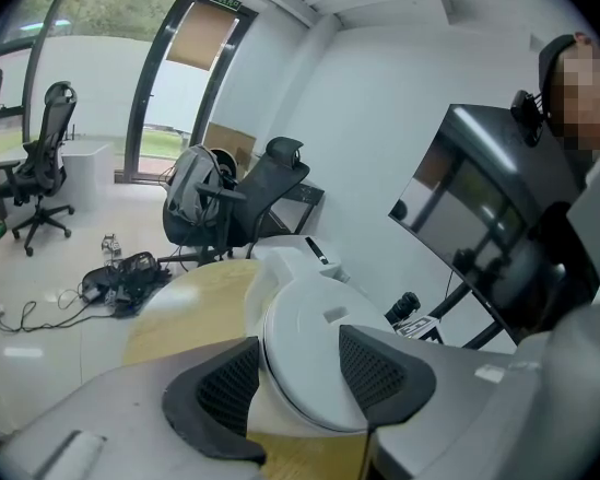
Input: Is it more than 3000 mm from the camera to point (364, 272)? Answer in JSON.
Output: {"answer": false}
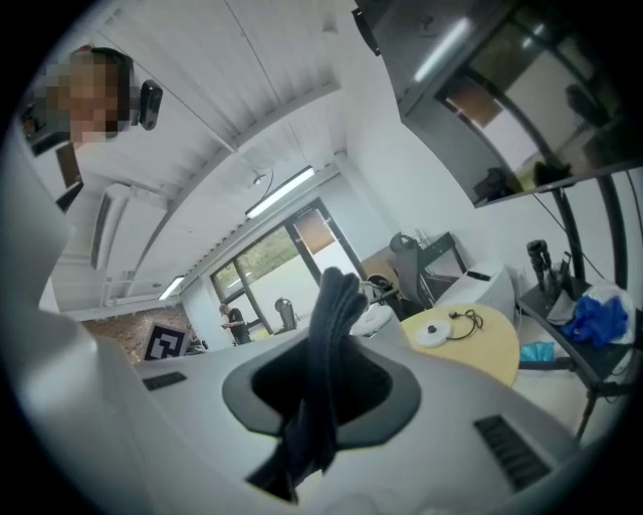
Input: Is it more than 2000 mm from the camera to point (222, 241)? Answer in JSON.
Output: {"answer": true}
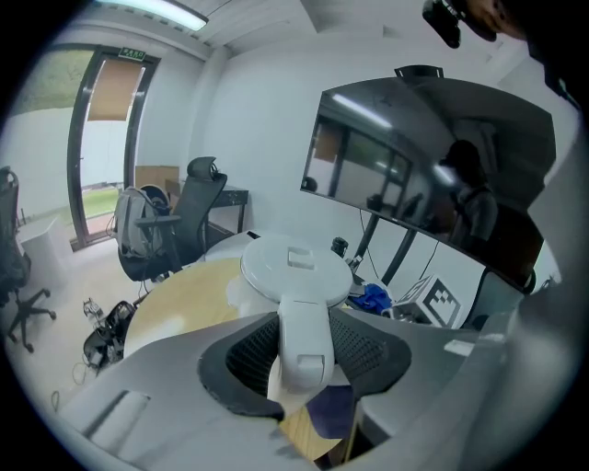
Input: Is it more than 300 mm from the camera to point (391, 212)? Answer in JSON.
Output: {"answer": true}
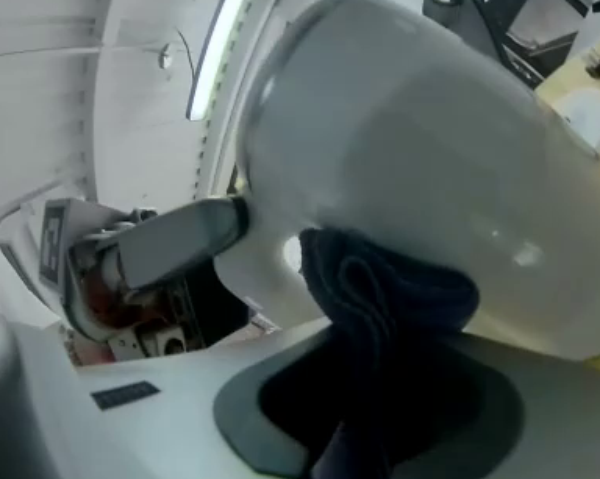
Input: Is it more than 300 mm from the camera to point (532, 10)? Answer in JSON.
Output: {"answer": true}
